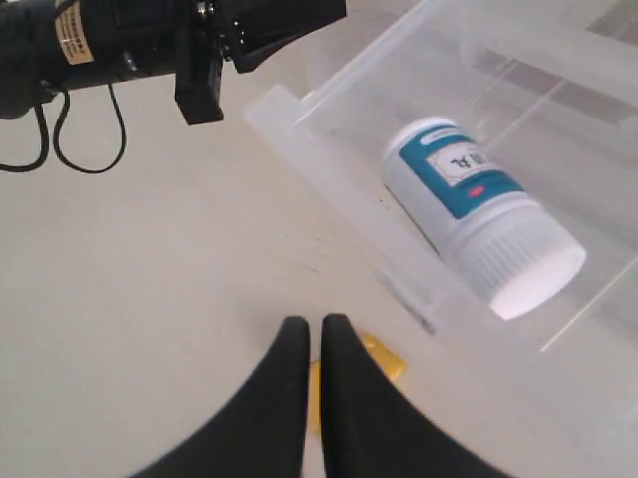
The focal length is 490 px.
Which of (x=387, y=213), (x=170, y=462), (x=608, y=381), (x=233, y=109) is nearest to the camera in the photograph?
(x=170, y=462)

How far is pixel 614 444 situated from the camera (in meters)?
0.261

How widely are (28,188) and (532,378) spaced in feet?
1.780

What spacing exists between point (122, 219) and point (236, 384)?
0.741ft

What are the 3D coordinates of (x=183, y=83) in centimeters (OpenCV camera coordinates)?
(-6.7, -6.9, 24.8)

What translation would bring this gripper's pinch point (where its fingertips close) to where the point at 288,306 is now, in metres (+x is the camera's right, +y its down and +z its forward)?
(-0.021, 0.034, 0.252)

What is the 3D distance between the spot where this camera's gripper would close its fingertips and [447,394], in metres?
0.210

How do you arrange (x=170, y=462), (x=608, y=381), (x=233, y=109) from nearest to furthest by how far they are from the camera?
(x=170, y=462)
(x=608, y=381)
(x=233, y=109)

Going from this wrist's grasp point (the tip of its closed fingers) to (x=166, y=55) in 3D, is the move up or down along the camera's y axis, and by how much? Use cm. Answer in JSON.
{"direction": "up", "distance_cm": 12.8}

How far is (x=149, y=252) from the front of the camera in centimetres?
44.8

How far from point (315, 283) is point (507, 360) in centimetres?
14.4

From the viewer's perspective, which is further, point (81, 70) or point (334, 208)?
point (334, 208)

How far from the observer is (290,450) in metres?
0.064

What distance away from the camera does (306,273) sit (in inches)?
15.15

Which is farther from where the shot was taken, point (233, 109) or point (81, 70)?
point (233, 109)

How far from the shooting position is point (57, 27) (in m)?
0.283

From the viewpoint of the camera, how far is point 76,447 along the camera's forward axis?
353mm

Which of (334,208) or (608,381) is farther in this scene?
(334,208)

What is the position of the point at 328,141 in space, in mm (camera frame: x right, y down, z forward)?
(10, -72, 451)

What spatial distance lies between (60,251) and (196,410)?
0.787ft

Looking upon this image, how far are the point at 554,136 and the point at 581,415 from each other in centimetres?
21.5

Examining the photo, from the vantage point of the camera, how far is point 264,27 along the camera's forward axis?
0.291 meters

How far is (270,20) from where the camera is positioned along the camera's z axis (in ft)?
0.945

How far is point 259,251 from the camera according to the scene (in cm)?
41.1

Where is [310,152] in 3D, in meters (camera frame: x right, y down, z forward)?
(-0.006, -0.061, 0.446)

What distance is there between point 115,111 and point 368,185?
0.362 m

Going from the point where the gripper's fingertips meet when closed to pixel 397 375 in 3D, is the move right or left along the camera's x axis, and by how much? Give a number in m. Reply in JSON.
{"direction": "right", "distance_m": 0.051}
